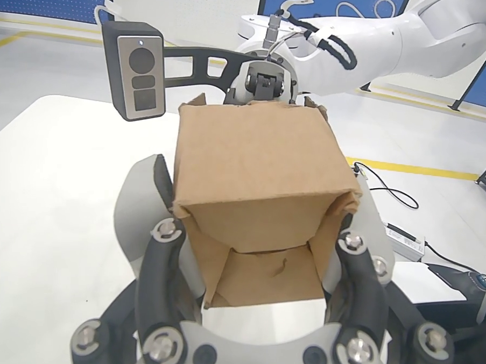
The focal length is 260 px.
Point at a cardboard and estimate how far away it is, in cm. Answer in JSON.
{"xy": [266, 187], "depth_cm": 9.7}
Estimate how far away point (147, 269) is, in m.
0.077
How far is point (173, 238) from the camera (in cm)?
8.5
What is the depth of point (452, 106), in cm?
342.1
